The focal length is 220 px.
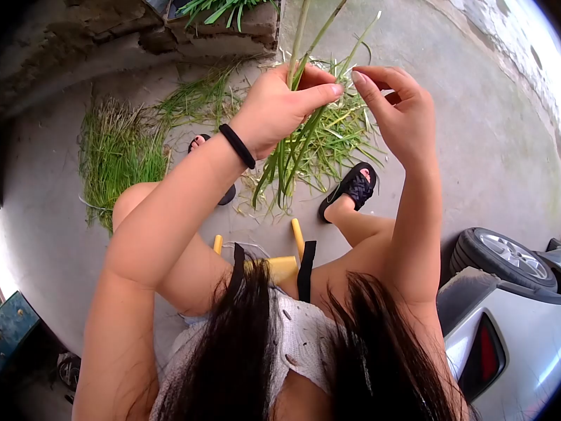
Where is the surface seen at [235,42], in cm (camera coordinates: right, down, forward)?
(-13.4, -50.4, 49.0)

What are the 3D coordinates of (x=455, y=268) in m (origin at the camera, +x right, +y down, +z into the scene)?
(0.747, 0.246, 0.668)

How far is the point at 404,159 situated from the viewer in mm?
181

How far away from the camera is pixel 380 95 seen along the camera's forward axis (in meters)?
0.17

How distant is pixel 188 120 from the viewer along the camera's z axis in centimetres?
65.8

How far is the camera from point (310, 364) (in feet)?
0.62

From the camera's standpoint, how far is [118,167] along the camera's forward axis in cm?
65.1

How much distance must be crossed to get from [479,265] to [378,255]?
57.6cm

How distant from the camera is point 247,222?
76.8 centimetres

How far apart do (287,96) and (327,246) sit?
0.70 meters

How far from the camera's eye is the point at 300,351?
0.21 metres

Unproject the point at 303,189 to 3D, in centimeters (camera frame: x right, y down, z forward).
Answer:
(8.0, -7.2, 74.5)

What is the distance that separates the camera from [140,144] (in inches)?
26.35

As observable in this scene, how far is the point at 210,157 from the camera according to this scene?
175 mm

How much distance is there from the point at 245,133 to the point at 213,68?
629 mm
